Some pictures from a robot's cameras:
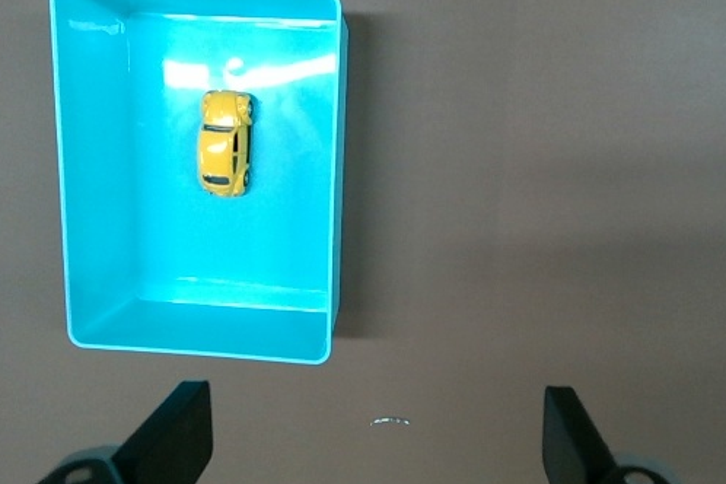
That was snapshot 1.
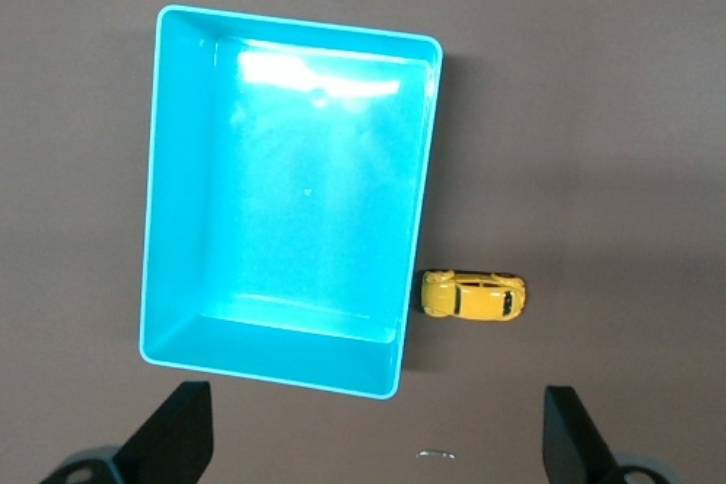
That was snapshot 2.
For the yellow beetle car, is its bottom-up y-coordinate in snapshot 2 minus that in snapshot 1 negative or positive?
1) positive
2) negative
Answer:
2
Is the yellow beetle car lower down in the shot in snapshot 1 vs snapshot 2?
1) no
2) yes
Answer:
1
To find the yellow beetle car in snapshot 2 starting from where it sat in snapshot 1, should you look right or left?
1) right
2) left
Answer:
1
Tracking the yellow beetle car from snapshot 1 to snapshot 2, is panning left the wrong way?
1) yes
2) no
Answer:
1
